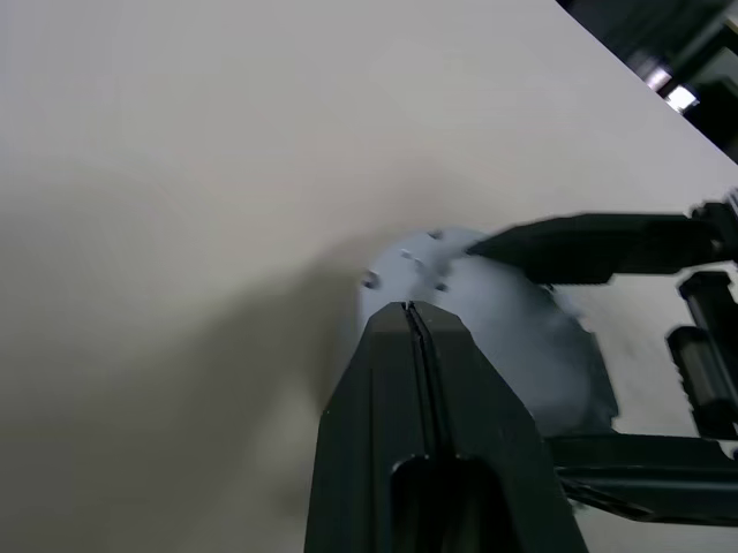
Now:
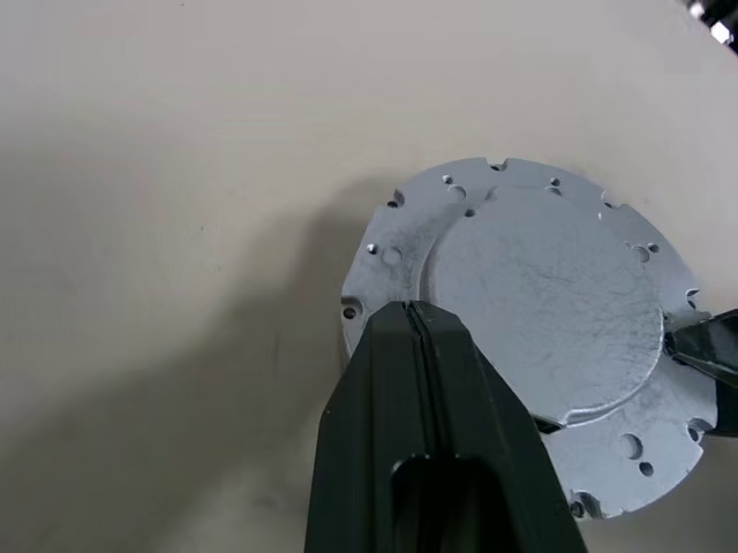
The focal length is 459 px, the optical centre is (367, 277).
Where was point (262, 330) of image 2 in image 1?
[266, 350]
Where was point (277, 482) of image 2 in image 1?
[281, 488]
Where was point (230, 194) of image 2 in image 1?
[237, 231]
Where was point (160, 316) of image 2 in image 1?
[175, 337]
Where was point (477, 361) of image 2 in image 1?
on the gripper
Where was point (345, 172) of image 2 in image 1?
[338, 213]
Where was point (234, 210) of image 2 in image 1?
[241, 245]
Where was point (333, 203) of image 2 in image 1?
[329, 240]
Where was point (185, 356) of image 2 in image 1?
[197, 373]
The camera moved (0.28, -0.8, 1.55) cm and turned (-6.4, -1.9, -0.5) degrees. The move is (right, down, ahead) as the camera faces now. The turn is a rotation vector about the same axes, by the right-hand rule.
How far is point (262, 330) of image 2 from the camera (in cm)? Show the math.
Same point in image 1: (266, 350)
Lens distortion: small
Corrected for the turn = (266, 350) rotated by (6.4, 1.9, 0.5) degrees = (283, 297)
Shift in y = 297 - 330 = -33 px
Pixels from centre = 297 - 277 = 20 px
Depth = (focal length * move down - pixels from centre * move ahead) / shift = (459 * (-0.8) - 20 * 1.55) / (-33) = (-367.2 - 31) / (-33) = -398.2 / (-33) = 12.1 cm
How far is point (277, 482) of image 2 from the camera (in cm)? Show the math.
Same point in image 1: (281, 488)
Lens distortion: small
Corrected for the turn = (281, 488) rotated by (6.4, 1.9, 0.5) degrees = (298, 427)
Shift in y = 427 - 482 = -55 px
Pixels from centre = 427 - 277 = 150 px
Depth = (focal length * move down - pixels from centre * move ahead) / shift = (459 * (-0.8) - 150 * 1.55) / (-55) = (-367.2 - 232.5) / (-55) = -599.7 / (-55) = 10.9 cm
